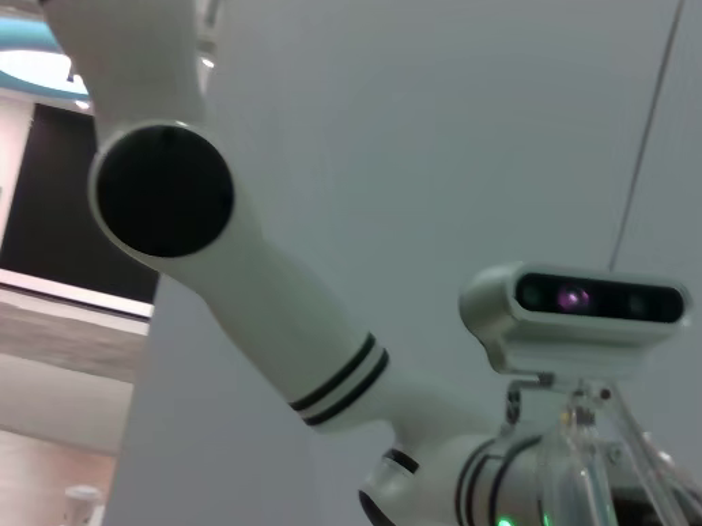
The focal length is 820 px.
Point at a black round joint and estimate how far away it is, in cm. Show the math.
Position in the image: (165, 182)
Edges: (118, 238), (212, 144)
Apparent span = √((212 - 118)² + (238 - 144)²) = 133 px
True span ≈ 5.6 cm
Distance = focal length · true span / apparent span = 820 · 5.6 / 133 = 34.5 cm
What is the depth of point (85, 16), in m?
0.36
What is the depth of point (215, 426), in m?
0.72
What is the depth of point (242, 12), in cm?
71.0
